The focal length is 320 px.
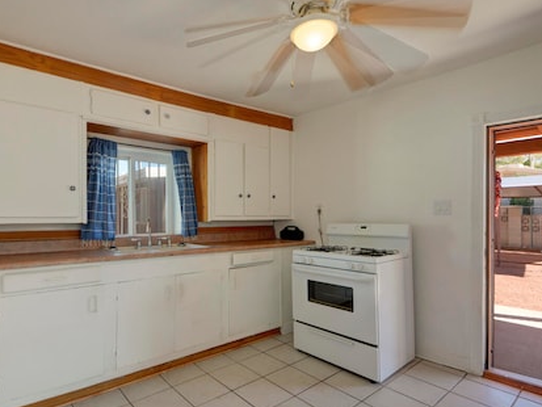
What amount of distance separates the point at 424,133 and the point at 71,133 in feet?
9.64

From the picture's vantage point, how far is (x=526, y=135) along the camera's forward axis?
153 inches

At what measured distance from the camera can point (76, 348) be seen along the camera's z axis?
196 cm

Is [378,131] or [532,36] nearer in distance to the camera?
[532,36]

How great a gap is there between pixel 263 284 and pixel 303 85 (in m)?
1.92

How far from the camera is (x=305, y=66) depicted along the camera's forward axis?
215 centimetres

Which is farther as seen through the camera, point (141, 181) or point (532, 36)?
point (141, 181)

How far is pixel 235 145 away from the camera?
343 cm

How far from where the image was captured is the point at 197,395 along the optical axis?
2.14 metres

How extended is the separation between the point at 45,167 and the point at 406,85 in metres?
3.13

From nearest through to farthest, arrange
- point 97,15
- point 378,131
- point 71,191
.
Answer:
point 97,15 < point 71,191 < point 378,131

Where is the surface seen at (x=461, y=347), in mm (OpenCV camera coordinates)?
(1495, 1168, 2784)

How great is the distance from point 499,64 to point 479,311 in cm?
189

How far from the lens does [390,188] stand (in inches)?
126

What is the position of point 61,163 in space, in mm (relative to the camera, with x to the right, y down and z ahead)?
(-1584, -299, 2189)

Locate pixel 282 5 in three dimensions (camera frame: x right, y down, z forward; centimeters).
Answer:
(5, -111, 186)

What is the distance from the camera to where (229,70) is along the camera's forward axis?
264 centimetres

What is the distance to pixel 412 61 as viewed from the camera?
2353mm

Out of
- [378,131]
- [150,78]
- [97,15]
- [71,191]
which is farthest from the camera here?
[378,131]

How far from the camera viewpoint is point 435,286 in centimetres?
293

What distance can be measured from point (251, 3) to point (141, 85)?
1335 mm

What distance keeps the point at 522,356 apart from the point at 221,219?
2.91 m

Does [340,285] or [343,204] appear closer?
[340,285]
